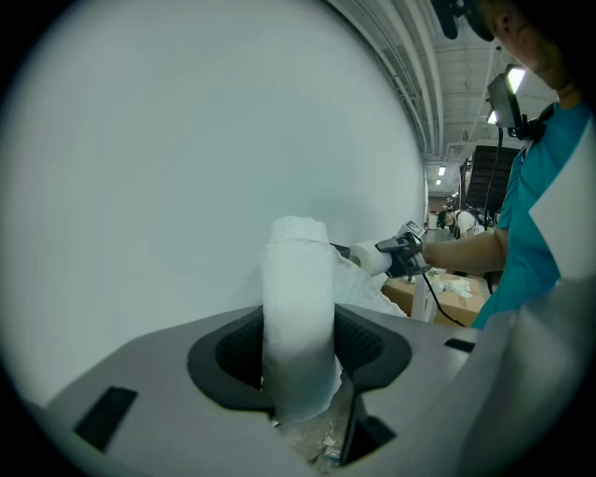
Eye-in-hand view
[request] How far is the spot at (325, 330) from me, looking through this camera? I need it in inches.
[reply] Approximately 3.7 inches.
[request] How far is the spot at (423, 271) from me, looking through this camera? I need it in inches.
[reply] Approximately 12.6 inches.
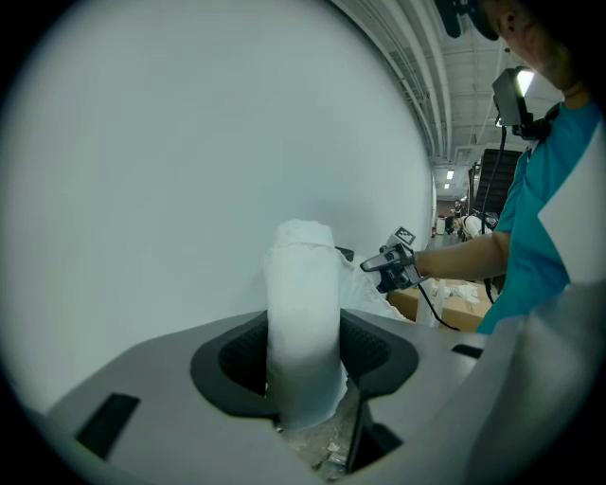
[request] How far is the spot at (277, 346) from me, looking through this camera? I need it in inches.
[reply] Approximately 3.5 inches.
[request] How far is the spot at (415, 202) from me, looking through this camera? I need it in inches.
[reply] Approximately 49.1 inches.
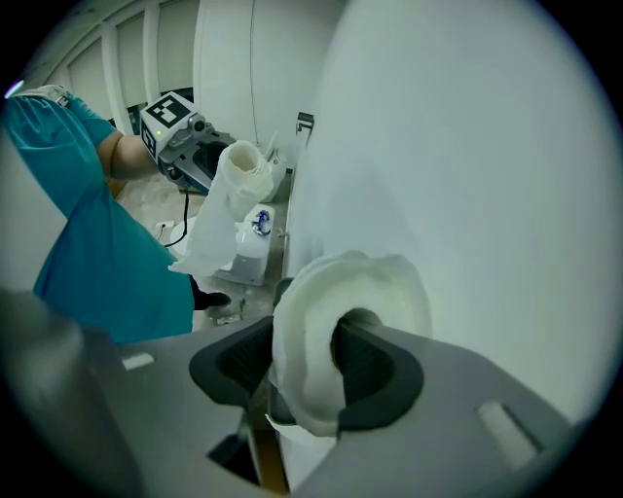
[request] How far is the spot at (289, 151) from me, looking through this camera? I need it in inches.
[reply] Approximately 60.8 inches.
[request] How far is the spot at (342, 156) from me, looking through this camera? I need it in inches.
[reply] Approximately 10.4 inches.
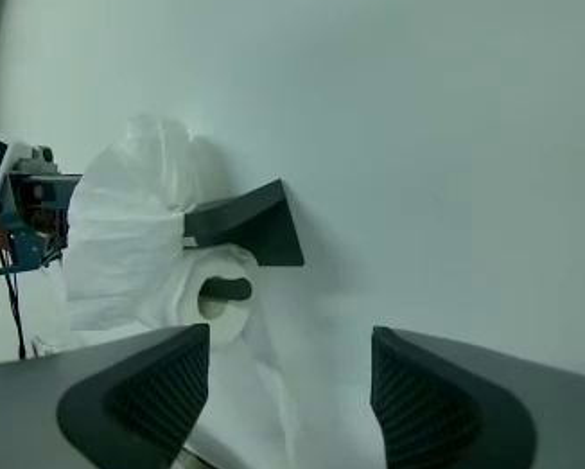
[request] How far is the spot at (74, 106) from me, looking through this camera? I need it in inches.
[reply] Approximately 17.7 inches.
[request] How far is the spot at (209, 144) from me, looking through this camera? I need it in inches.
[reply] Approximately 11.3 inches.
